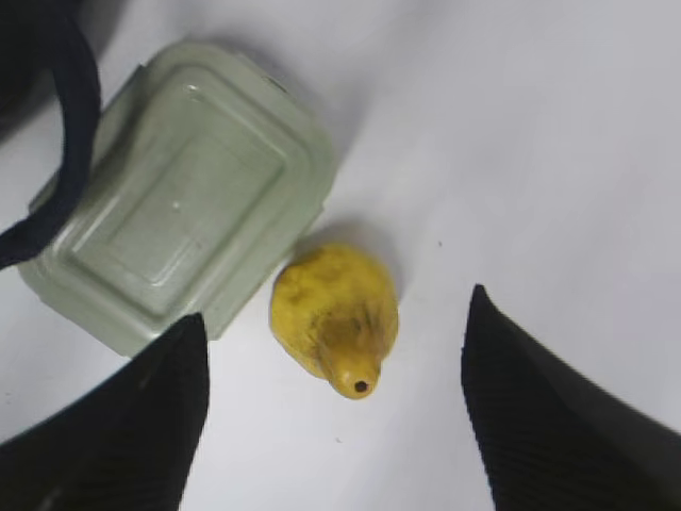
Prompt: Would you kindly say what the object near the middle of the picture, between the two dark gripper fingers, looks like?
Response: A yellow pear-like fruit

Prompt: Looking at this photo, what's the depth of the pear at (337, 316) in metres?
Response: About 0.245 m.

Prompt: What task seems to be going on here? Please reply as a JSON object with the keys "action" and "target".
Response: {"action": "reaching to pick up, it seems", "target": "yellow fruit"}

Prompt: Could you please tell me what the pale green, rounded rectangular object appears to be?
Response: A plastic container or lid

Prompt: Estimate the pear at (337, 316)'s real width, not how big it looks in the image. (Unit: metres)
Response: About 0.067 m.

